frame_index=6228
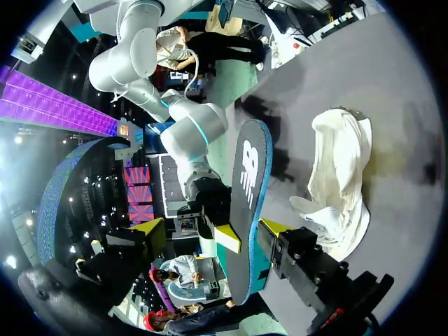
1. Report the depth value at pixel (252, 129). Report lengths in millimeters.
118 mm, roughly.
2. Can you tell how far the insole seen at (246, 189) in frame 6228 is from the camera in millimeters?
That's 133 mm.
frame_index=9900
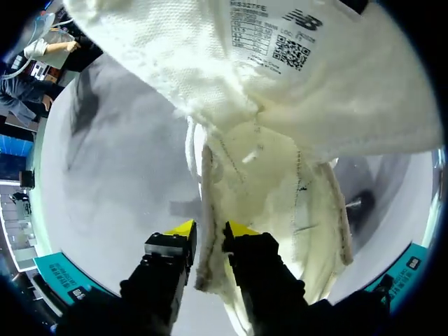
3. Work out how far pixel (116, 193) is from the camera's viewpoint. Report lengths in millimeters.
The depth is 173 mm.
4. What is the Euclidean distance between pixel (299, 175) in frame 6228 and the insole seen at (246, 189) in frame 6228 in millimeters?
Looks like 297 mm.
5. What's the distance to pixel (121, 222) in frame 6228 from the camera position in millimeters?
Looks like 5431 mm.
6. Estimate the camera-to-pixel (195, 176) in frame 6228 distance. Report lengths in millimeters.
325 mm.
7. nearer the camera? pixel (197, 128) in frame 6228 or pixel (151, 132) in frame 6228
It looks like pixel (197, 128) in frame 6228 is nearer.
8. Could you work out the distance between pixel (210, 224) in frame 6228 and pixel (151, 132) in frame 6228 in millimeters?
Close to 6588 mm.
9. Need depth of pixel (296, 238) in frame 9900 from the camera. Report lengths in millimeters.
Looks like 127 mm.
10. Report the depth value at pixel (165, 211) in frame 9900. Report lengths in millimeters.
Maybe 159 mm.
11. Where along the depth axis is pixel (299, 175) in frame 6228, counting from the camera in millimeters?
It's 358 mm away.
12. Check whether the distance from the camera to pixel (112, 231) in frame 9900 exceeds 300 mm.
no
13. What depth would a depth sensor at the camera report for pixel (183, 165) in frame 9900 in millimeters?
It's roughly 160 mm from the lens.
